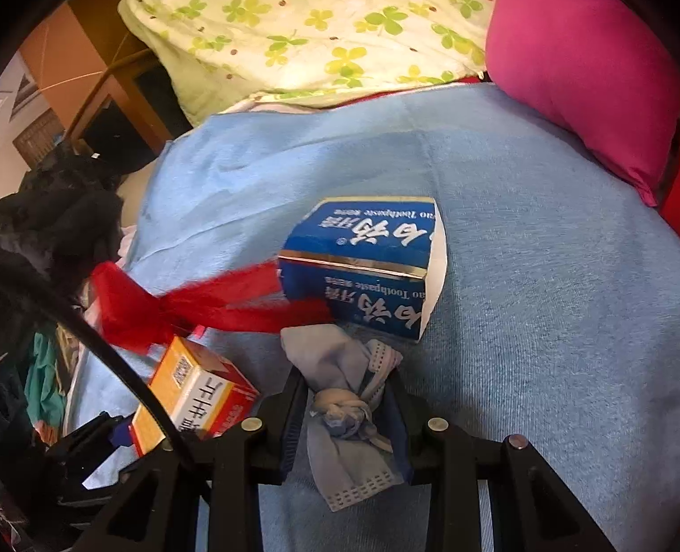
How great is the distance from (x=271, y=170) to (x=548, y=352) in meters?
0.353

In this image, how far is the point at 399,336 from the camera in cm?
13.7

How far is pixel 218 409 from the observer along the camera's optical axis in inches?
4.75

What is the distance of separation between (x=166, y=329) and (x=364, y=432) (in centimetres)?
12.7

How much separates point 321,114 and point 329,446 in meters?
0.502

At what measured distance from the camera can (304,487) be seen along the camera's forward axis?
10.8 cm

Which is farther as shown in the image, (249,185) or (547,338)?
(249,185)

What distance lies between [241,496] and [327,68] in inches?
26.33

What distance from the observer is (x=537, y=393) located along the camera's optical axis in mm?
95

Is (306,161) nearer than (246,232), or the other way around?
(246,232)

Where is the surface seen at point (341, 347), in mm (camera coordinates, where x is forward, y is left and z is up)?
(105, -1, -28)

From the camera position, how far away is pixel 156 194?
16.85 inches

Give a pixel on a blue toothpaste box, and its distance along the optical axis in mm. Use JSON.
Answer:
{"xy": [363, 263], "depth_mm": 130}

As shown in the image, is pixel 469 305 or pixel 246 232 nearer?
pixel 469 305

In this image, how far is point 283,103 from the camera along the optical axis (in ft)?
1.480

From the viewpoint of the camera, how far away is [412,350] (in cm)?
13.3

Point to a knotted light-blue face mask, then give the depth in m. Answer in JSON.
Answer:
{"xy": [345, 410], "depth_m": 0.087}

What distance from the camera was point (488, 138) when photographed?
224 millimetres

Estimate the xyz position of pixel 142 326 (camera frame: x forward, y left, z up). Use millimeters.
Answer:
(124, 113, -26)
